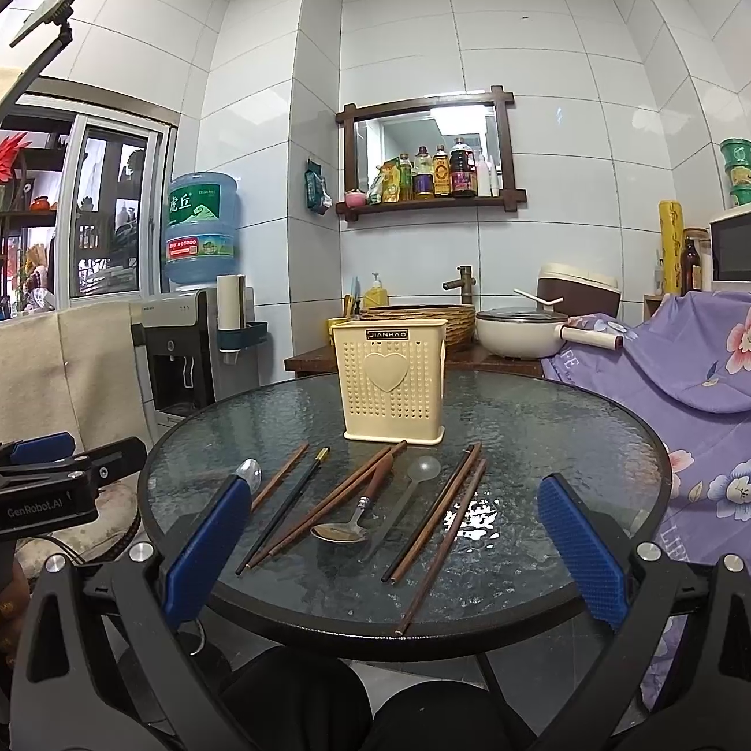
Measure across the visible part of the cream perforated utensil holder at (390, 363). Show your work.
Physical size ≈ 13.4 cm
Edges: (340, 382), (443, 382)
Size in pixels = 443 - 340 = 103 px
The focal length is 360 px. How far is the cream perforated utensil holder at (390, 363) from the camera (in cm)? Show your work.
Depth = focal length * physical size / size in pixels = 360 * 13.4 / 103 = 46.8 cm
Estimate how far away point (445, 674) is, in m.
0.66
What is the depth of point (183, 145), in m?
1.08
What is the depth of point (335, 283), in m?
1.46
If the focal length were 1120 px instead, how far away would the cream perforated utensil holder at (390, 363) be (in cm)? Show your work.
Depth = focal length * physical size / size in pixels = 1120 * 13.4 / 103 = 145.7 cm
